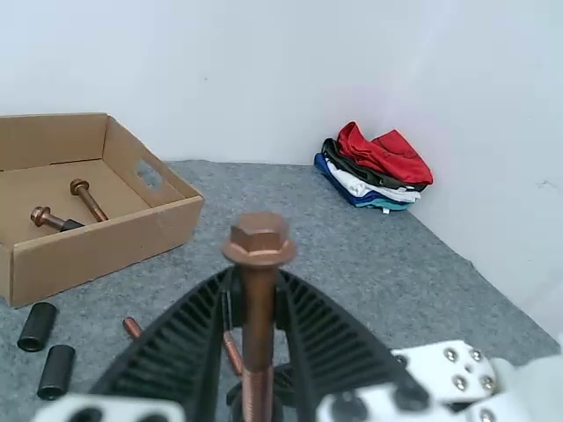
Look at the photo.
**Question:** Which is the far one, the spot at (x=157, y=291) or the grey carpet-like covering at pixel (x=352, y=255)?
**Answer:** The grey carpet-like covering at pixel (x=352, y=255).

**Question:** which of the spot at (x=230, y=130) and the spot at (x=106, y=349) does the camera see from farther away
**Answer:** The spot at (x=230, y=130).

**Question:** What's the camera depth reading for the spot at (x=62, y=179)?
**Answer:** 46.5 cm.

**Question:** Is the spot at (x=442, y=140) nearer than 30 cm to the camera or not? (Y/N)
**Answer:** N.

**Question:** What's the camera's distance to the spot at (x=514, y=211)?
**Answer:** 65.0 cm.

